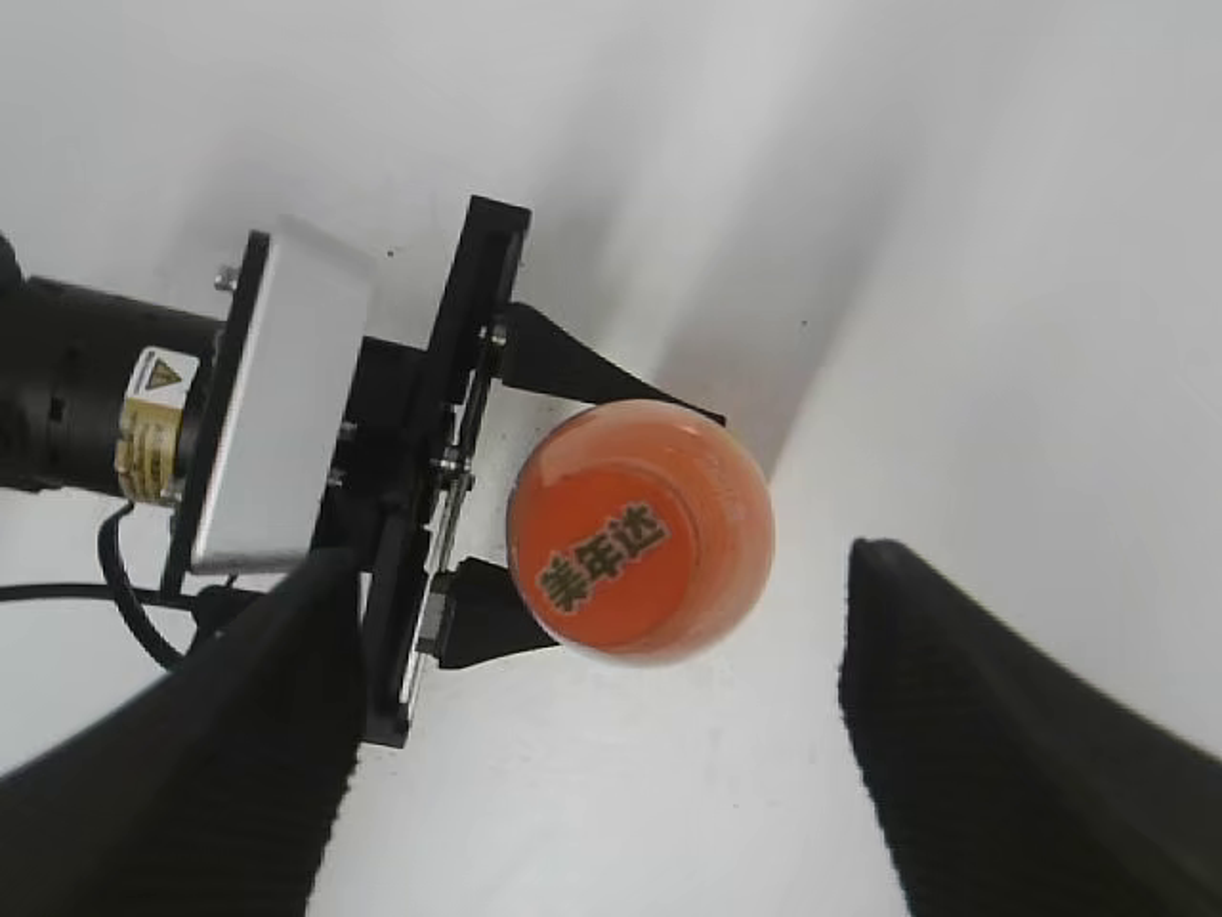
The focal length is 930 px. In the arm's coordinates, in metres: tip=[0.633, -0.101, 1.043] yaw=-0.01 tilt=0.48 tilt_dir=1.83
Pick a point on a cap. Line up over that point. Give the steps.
Cap: at (638, 532)
Spot straight below the gripper: (629, 585)
Error right in the image ≈ 0.002 m
Error up in the image ≈ 0.008 m
Image right, in the arm's axes = (cos(yaw), sin(yaw)) = (cos(-0.01), sin(-0.01)) = (1.000, -0.010)
Image up, in the arm's axes = (-sin(yaw), cos(yaw)) = (0.010, 1.000)
Move = error right * image right + error up * image up = 0.002 * (1.000, -0.010) + 0.008 * (0.010, 1.000) = (0.002, 0.008) m
Goal = tip + move = (0.633, -0.101) + (0.002, 0.008) = (0.635, -0.093) m
Length of the move = sqrt(0.002^2 + 0.008^2) = 0.008 m
Lined up already (within 0.02 m)? 0.008 < 0.02, so yes
